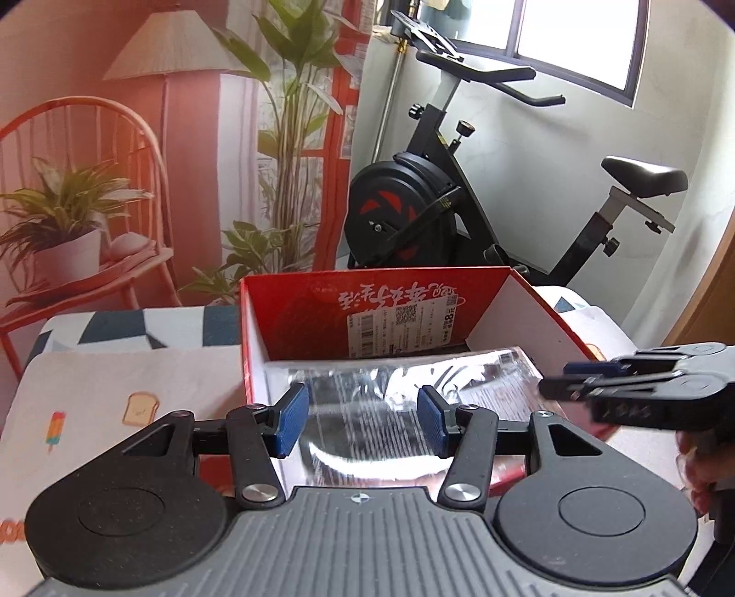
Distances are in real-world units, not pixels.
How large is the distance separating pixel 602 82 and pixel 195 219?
45.87 inches

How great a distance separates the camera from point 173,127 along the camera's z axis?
0.448m

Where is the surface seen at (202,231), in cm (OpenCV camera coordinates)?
(-31.0, -15.1, 60.4)

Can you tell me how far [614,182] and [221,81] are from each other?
3.226 feet

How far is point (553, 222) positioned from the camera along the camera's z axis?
0.915 m

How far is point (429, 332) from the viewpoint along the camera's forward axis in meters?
0.370

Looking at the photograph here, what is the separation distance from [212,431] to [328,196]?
0.775m

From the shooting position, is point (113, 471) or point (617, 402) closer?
point (113, 471)

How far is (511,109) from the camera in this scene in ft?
2.841

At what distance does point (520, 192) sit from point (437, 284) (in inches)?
33.01

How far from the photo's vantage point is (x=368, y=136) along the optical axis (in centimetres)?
113.3

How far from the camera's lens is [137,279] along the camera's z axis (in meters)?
0.540

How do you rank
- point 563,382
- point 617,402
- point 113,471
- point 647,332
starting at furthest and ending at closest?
point 647,332
point 563,382
point 617,402
point 113,471

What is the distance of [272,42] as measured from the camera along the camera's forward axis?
468 millimetres

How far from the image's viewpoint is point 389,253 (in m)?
1.038

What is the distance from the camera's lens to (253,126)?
55.8 cm

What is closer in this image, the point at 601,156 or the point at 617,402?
the point at 617,402

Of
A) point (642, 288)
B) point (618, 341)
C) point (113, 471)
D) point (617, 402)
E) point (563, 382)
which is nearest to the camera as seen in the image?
point (113, 471)

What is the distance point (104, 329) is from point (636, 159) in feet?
3.951

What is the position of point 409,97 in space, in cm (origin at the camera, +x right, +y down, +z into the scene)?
(16.6, -74.2, 103.2)

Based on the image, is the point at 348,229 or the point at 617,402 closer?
the point at 617,402

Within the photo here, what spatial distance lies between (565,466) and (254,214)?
0.706 meters

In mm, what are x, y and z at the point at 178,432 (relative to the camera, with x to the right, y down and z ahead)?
(-49, 33, 78)
